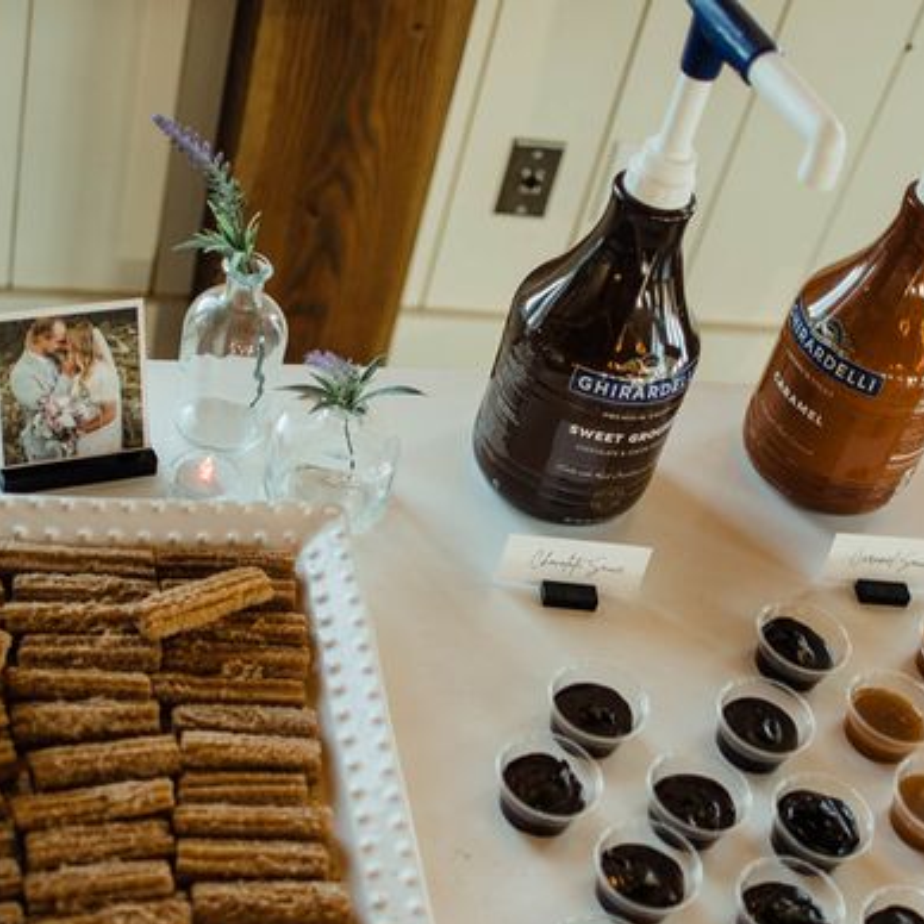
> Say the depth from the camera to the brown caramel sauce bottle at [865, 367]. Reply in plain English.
176 cm or so.
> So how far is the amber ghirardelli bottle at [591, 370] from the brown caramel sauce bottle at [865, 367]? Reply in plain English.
Around 20 cm, point to point.
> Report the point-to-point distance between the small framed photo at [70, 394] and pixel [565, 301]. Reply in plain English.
Close to 32 cm.
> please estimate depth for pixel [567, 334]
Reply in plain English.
About 169 cm.
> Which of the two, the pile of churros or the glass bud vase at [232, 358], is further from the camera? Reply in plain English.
The glass bud vase is more distant.
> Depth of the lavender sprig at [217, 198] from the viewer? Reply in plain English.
About 169 cm.
